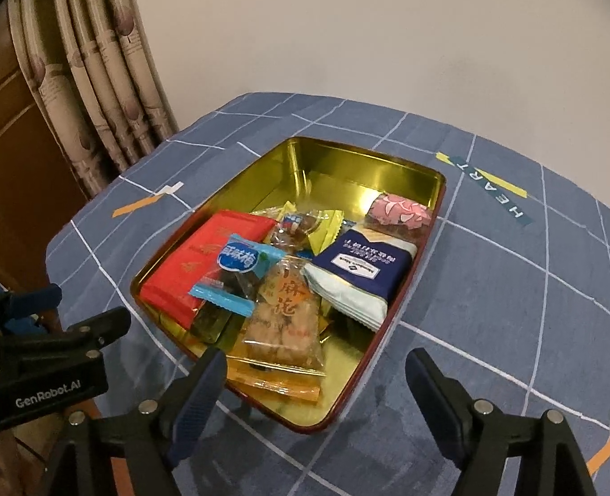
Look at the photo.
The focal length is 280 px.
| point (212,219)-point (357,264) closer to camera | point (357,264) |
| point (492,314) observed depth (cm) | 18 |
| 3D dist point (212,219) to point (391,369) (cm) | 18 |
| point (391,369) z-depth (cm) | 17 |
| depth of point (412,68) (cm) | 37 |
| point (314,402) to point (357,264) straight line (cm) | 10 |
| viewer distance to point (258,198) (cm) | 29 |
